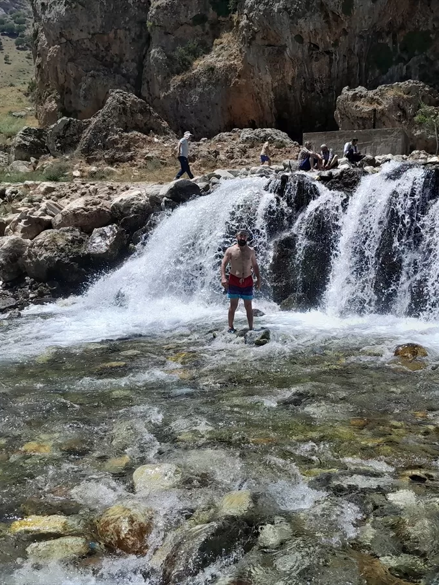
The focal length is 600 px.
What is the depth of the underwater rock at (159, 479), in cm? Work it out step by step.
Endpoints: (133, 483), (180, 471)
Physical span ≈ 34.4 cm
Span in the image = √((180 − 133)² + (483 − 471)²) = 49 px
Distance = focal length × physical span / span in the image = 600 × 34.4 / 49 = 421.2 cm
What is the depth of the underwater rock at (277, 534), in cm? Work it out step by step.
Endpoints: (257, 542), (289, 524)
Physical span ≈ 21.8 cm
Span in the image = √((289 − 257)² + (542 − 524)²) = 37 px
Distance = focal length × physical span / span in the image = 600 × 21.8 / 37 = 353.5 cm
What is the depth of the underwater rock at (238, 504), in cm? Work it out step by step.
Endpoints: (218, 504), (253, 504)
Physical span ≈ 22.4 cm
Span in the image = 253 − 218 = 35 px
Distance = focal length × physical span / span in the image = 600 × 22.4 / 35 = 384.0 cm
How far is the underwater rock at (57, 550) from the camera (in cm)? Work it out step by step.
Endpoints: (28, 556), (88, 543)
Physical span ≈ 35.3 cm
Span in the image = √((88 − 28)² + (556 − 543)²) = 61 px
Distance = focal length × physical span / span in the image = 600 × 35.3 / 61 = 347.2 cm
